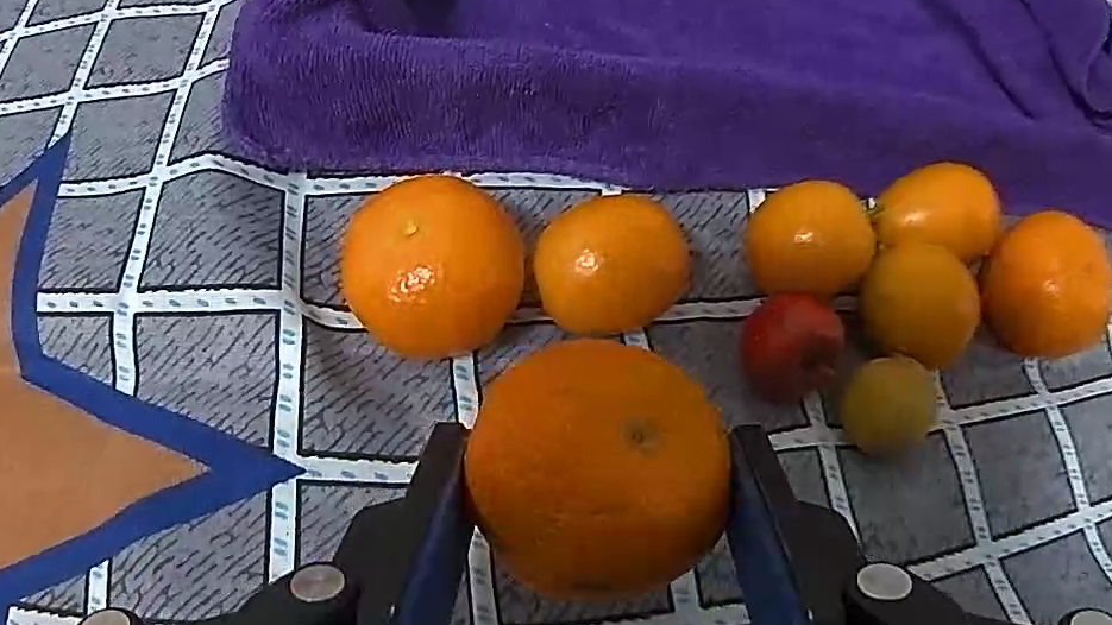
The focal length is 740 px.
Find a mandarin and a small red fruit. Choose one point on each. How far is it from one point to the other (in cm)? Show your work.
Mandarin: at (600, 449), depth: about 9.7 cm
Small red fruit: at (791, 336), depth: about 16.3 cm
Offset across the image: about 4.5 cm
Depth offset = 16.3 - 9.7 = 6.6 cm
Total distance = sqrt(offset across the image^2 + depth offset^2) = sqrt(4.5^2 + 6.6^2) = 8.0 cm
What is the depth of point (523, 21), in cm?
22.6
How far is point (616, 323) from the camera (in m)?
0.163
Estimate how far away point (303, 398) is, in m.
0.147
